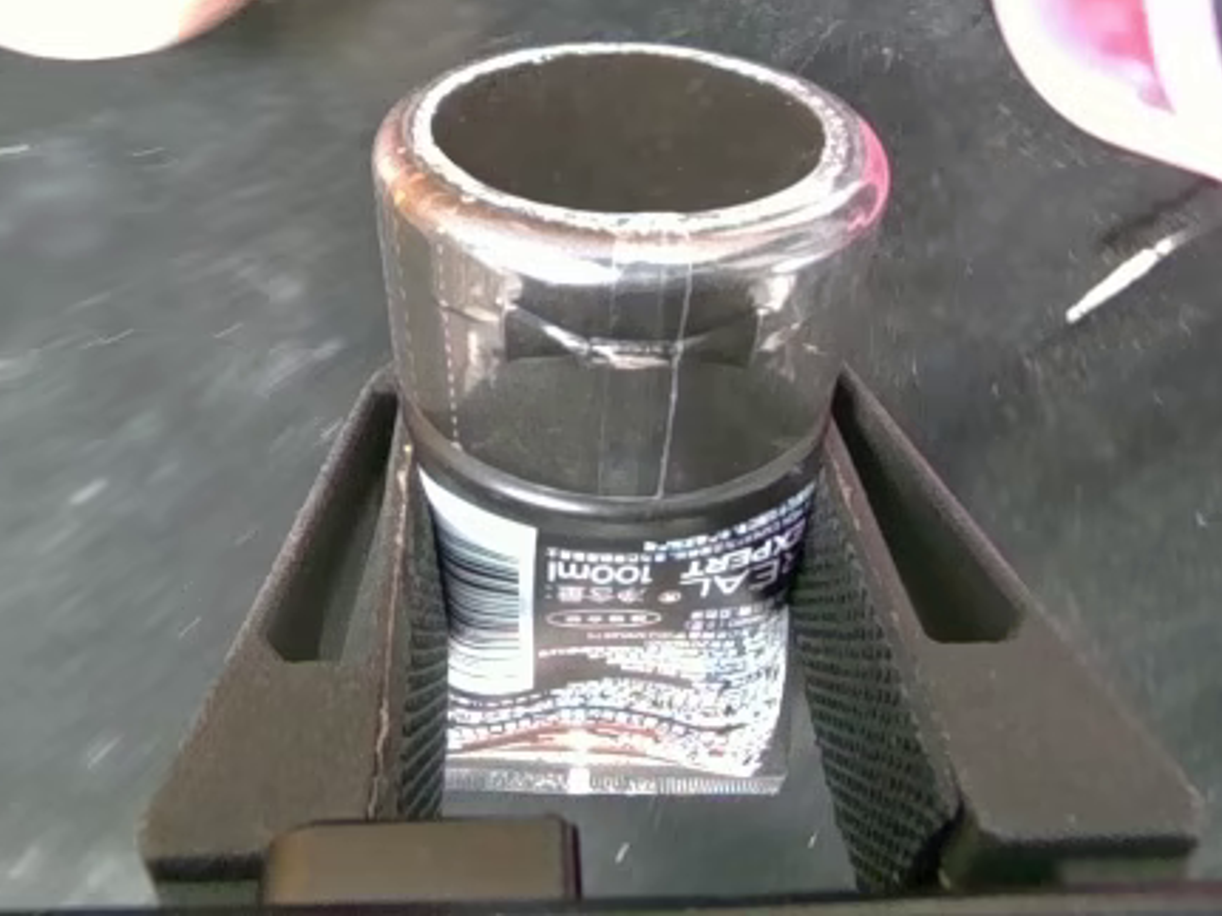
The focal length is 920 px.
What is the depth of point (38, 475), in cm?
19.2
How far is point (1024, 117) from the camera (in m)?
0.156
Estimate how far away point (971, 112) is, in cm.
15.6
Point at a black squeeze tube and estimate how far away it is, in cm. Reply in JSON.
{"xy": [633, 188], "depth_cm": 8.9}
